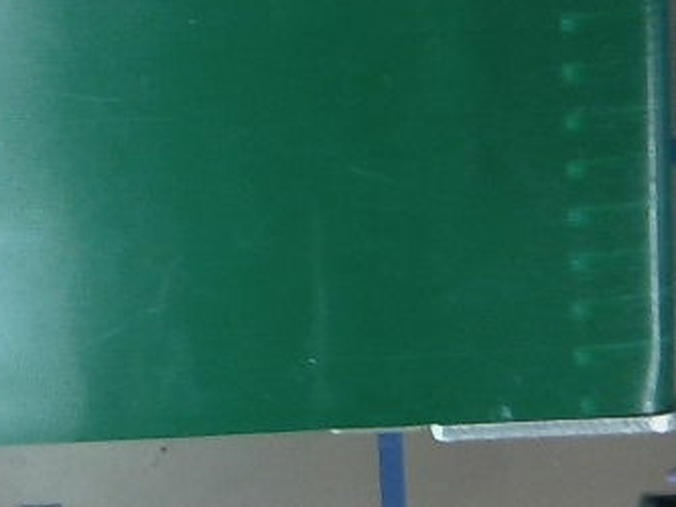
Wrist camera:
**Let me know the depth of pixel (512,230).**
About 0.303 meters.

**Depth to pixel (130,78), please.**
About 0.291 meters.

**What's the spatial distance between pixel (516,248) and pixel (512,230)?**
About 0.006 meters.

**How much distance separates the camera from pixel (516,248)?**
About 0.304 meters.

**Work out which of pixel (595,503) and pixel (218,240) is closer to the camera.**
Pixel (218,240).

